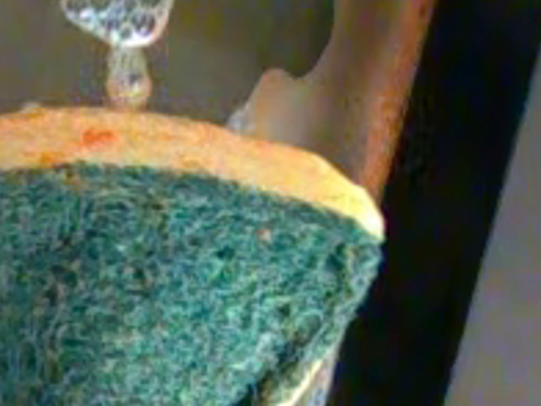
**Question:** For the log: distance between the sponge @ (95, 307) and the spot at pixel (492, 64)? Round it. Write numbers in words.
**Answer:** fourteen centimetres

**Question:** Which is nearer to the camera, would you say: the sponge @ (95, 307) or the spot at pixel (398, 75)?
**Answer:** the sponge @ (95, 307)

**Question:** Where along the depth axis is the spot at pixel (324, 53), counting from the camera? Round it. Write numbers in words.
**Answer:** twenty-two centimetres

**Question:** Tell me the distance from the viewpoint to the spot at pixel (492, 64). Round it. Write numbers in words.
**Answer:** twenty centimetres

**Question:** Give me the depth of the spot at pixel (448, 150). Round it. Write numbers in words.
**Answer:** twenty-one centimetres

